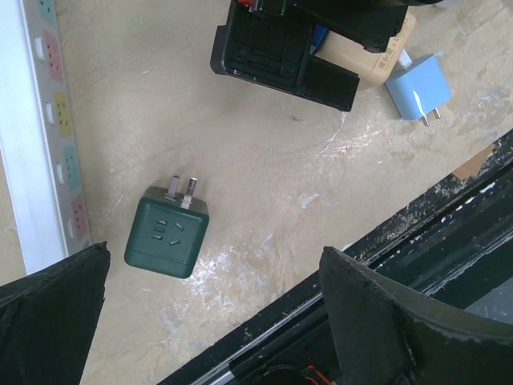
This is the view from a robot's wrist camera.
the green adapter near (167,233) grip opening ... 5.6 cm
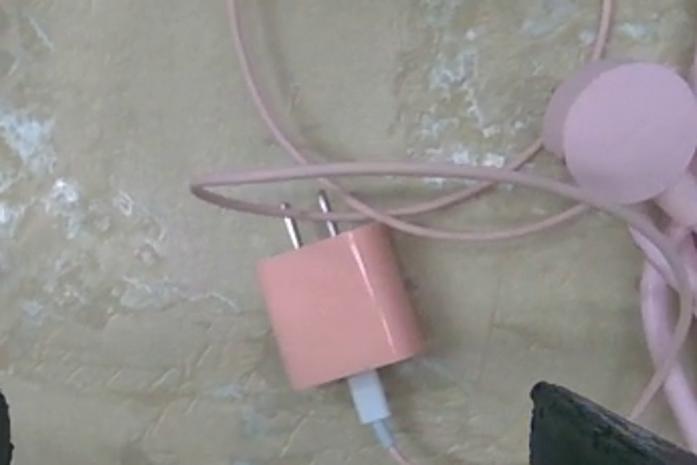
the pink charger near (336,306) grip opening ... 4.2 cm
